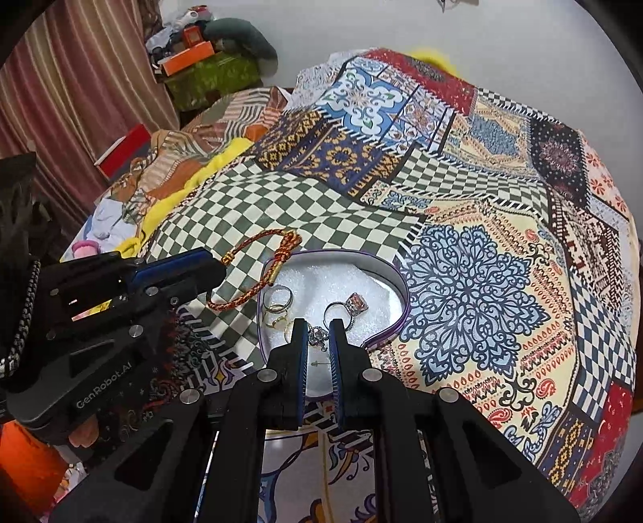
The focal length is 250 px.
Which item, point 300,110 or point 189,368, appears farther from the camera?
point 300,110

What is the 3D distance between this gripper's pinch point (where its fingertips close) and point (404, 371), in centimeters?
7.1

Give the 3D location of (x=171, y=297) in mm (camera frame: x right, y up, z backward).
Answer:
(-72, -16, -111)

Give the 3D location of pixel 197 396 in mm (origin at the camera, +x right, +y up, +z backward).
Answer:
(-37, -41, -65)

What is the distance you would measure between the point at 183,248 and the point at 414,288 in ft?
0.723

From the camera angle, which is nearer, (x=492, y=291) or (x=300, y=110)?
(x=492, y=291)

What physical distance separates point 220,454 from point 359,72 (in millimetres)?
476

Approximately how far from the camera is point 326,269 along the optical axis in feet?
0.573

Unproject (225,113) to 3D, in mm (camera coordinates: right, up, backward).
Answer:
(-333, 581, -774)

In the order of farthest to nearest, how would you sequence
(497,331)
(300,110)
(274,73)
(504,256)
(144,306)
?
(274,73), (300,110), (504,256), (497,331), (144,306)

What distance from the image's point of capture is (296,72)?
115.9 cm

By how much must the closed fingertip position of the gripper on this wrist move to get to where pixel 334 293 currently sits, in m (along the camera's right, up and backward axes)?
(0.013, 0.018, -0.035)

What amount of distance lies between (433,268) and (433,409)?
0.425ft

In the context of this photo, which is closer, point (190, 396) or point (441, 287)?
point (190, 396)

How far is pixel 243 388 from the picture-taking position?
7.1 centimetres

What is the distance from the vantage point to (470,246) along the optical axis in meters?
0.177

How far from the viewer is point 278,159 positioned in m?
0.304

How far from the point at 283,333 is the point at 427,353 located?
9.9 cm

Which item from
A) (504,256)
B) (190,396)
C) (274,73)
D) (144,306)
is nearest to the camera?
(190,396)

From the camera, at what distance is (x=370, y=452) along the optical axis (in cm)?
10.7

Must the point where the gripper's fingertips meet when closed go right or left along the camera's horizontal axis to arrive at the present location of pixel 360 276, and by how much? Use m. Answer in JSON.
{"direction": "right", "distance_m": 0.031}

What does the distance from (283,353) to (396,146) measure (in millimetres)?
328

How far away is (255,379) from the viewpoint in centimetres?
7.5

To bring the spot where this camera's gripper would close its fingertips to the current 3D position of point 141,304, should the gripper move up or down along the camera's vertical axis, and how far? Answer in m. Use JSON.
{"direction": "up", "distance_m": 0.018}

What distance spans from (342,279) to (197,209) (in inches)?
7.16

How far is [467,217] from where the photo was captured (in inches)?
7.56

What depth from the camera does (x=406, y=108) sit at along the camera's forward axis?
0.318 m
